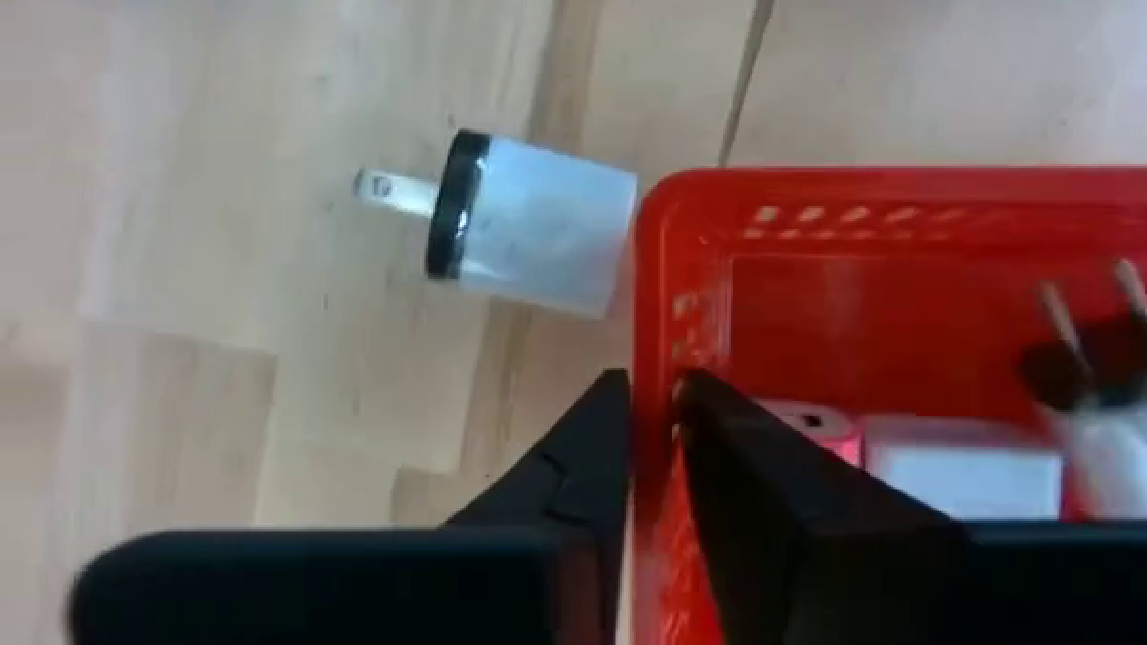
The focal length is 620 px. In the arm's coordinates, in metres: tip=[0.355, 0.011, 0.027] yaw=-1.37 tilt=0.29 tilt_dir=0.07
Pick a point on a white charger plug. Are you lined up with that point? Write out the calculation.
White charger plug: pixel (525, 201)
Going straight down, the gripper lands at: (667, 401)
Offset right in the image ≈ -0.025 m
Offset up in the image ≈ 0.035 m
Image right, in the arm's axes = (cos(yaw), sin(yaw)) = (cos(-1.37), sin(-1.37)) = (0.199, -0.980)
Image up, in the arm's axes = (-sin(yaw), cos(yaw)) = (0.980, 0.199)
Move = offset right * image right + offset up * image up = -0.025 * (0.199, -0.980) + 0.035 * (0.980, 0.199) = (0.029, 0.031) m
Goal = tip + move = (0.355, 0.011) + (0.029, 0.031) = (0.384, 0.042) m
Distance to move = sqrt(0.029^2 + 0.031^2) = 0.042 m
Lined up (within 0.02 m)? 0.042 >= 0.02, so no
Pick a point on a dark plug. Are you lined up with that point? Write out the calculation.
Dark plug: pixel (1105, 348)
Going straight down, the gripper lands at: (667, 401)
Offset right in the image ≈ 0.095 m
Offset up in the image ≈ 0.005 m
Image right, in the arm's axes = (cos(yaw), sin(yaw)) = (cos(-1.37), sin(-1.37)) = (0.199, -0.980)
Image up, in the arm's axes = (-sin(yaw), cos(yaw)) = (0.980, 0.199)
Move = offset right * image right + offset up * image up = 0.095 * (0.199, -0.980) + 0.005 * (0.980, 0.199) = (0.024, -0.092) m
Goal = tip + move = (0.355, 0.011) + (0.024, -0.092) = (0.379, -0.081) m
Distance to move = sqrt(0.024^2 + (-0.092)^2) = 0.095 m
Lined up (within 0.02 m)? 0.095 >= 0.02, so no
